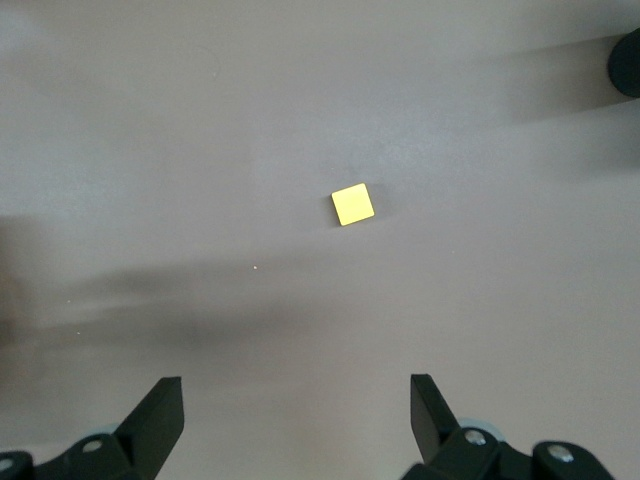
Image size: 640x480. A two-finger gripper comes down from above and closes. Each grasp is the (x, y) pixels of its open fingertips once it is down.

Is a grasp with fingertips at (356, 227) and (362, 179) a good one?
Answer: Yes

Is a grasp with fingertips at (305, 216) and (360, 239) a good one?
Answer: No

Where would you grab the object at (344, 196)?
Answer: [[330, 211], [374, 196]]

